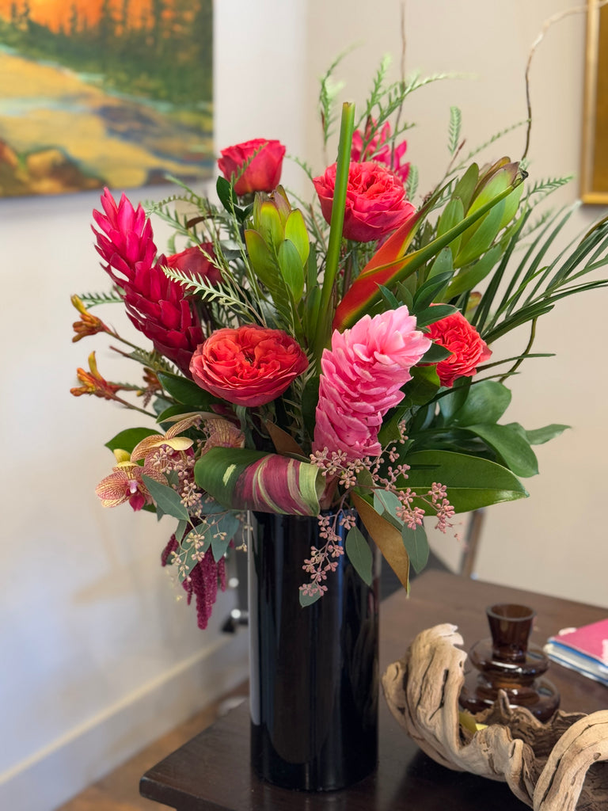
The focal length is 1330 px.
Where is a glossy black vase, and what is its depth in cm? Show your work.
Position in the image: (309, 664)
Endpoints: (293, 515), (324, 788)
Span in the image = sqrt((324 - 293)^2 + (788 - 515)^2) = 275 px
Real span: about 30.9 cm
Depth = focal length * real span / span in the image = 1330 * 30.9 / 275 = 149.4 cm
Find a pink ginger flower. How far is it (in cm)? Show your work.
Position in the image: (146, 281)
Endpoints: (101, 196), (189, 375)
Span in the image = sqrt((189 - 101)^2 + (375 - 196)^2) = 199 px
Real span: about 20.5 cm
Depth = focal length * real span / span in the image = 1330 * 20.5 / 199 = 137.0 cm
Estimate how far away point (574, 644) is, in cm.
186.6
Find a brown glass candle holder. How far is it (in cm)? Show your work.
Position in the image: (509, 666)
Endpoints: (500, 605), (515, 706)
Span in the image = sqrt((515 - 500)^2 + (706 - 605)^2) = 102 px
Real span: about 12.1 cm
Depth = focal length * real span / span in the image = 1330 * 12.1 / 102 = 157.8 cm
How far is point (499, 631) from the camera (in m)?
1.588
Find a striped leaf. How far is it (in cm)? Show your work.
Position in the image: (260, 481)
Endpoints: (195, 469), (321, 492)
Span in the image = sqrt((321 - 195)^2 + (492 - 469)^2) = 128 px
Real span: about 13.1 cm
Depth = focal length * real span / span in the image = 1330 * 13.1 / 128 = 136.1 cm
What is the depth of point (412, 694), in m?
1.504
